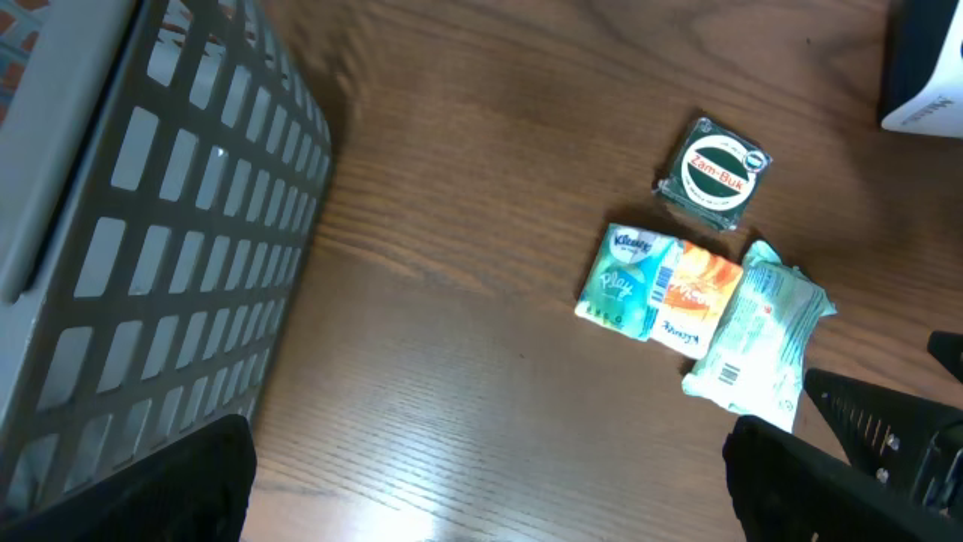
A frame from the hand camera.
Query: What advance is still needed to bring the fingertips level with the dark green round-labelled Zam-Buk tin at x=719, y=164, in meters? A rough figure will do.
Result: 0.29 m
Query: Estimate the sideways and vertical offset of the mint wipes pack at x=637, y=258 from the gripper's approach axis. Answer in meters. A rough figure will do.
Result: Right 0.11 m, down 0.07 m
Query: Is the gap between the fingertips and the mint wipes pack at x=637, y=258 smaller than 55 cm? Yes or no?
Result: Yes
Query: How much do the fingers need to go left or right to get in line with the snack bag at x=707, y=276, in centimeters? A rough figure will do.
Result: Right 16 cm
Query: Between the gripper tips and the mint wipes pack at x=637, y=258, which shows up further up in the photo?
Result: The mint wipes pack at x=637, y=258
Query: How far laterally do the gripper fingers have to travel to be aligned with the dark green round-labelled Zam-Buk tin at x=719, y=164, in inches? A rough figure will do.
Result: Right 7 in
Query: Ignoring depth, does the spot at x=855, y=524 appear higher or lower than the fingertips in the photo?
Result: Lower
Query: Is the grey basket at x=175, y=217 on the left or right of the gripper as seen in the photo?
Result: Left
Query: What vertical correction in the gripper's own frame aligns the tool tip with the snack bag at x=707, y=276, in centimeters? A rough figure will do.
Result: Down 8 cm
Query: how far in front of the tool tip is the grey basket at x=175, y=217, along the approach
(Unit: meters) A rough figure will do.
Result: 0.11 m
